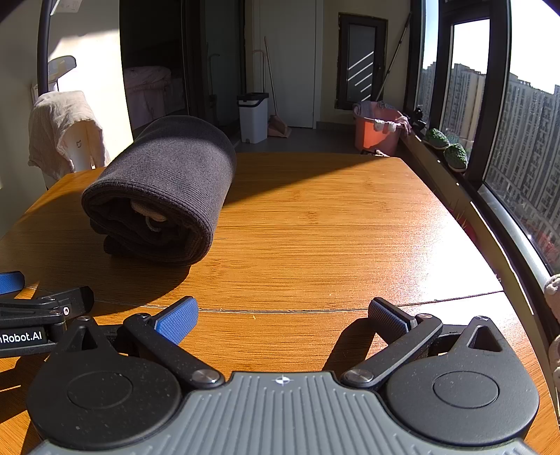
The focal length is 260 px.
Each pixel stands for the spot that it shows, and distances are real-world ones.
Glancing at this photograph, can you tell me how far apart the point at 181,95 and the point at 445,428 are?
246.9 cm

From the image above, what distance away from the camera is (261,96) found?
1856 mm

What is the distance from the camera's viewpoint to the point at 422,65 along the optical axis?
5.611 feet

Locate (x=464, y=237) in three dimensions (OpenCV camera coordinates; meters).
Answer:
(0.181, -0.001, 0.214)

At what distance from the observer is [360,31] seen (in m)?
1.705

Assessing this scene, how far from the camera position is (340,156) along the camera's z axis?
1.177ft

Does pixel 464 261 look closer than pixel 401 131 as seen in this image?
Yes

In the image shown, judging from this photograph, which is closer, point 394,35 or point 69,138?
point 69,138

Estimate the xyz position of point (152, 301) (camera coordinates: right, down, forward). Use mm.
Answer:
(-90, 44, 161)

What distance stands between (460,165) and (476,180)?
129 mm

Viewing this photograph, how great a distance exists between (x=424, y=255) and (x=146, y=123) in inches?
81.65

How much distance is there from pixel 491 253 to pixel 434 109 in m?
1.230

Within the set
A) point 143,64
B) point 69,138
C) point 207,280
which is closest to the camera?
point 207,280

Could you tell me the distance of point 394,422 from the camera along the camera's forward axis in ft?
0.123

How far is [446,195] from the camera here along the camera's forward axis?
1.162 meters

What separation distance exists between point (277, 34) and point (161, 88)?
112.0 cm

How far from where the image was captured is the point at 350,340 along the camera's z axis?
0.140 m

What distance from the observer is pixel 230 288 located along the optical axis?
173 mm

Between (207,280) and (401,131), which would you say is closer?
(207,280)

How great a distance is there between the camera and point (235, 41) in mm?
1823

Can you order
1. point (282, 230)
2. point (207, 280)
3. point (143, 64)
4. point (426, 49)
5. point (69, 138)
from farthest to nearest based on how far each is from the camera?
point (426, 49), point (143, 64), point (69, 138), point (282, 230), point (207, 280)

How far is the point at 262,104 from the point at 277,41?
713 millimetres

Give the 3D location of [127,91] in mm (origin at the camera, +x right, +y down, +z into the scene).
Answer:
(-1076, -1016, 1362)
